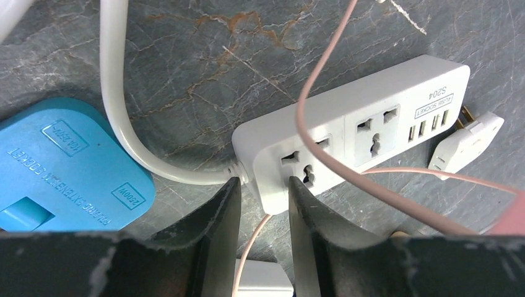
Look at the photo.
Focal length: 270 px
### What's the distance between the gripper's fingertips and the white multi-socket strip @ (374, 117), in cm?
It's 7.4 centimetres.

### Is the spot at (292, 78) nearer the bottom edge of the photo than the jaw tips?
No.

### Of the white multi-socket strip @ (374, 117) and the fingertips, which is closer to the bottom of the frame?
The fingertips are nearer the bottom of the frame than the white multi-socket strip @ (374, 117).

